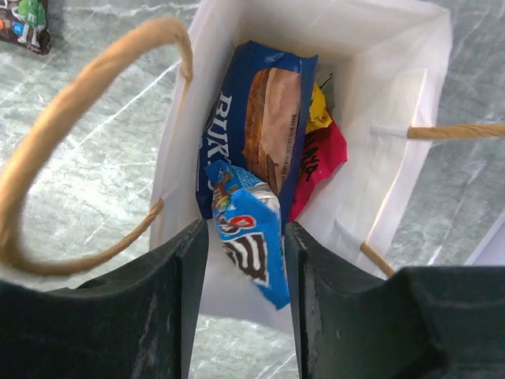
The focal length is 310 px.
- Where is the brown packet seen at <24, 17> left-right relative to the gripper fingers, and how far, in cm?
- 19.6 centimetres left
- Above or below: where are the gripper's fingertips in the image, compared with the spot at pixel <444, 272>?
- above
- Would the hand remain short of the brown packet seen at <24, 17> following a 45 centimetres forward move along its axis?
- no
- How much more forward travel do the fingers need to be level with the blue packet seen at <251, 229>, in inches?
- roughly 0.2 inches
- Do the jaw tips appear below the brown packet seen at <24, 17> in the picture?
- yes
